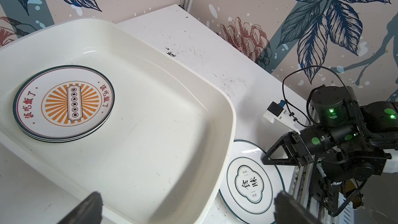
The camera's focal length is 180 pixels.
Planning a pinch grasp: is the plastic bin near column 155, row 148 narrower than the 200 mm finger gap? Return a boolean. False
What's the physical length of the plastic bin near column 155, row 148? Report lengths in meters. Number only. 0.466
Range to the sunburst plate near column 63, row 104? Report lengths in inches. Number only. 14.9
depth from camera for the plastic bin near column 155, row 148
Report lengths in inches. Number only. 15.6
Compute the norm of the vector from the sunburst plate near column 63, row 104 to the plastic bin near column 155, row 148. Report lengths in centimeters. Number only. 21.7
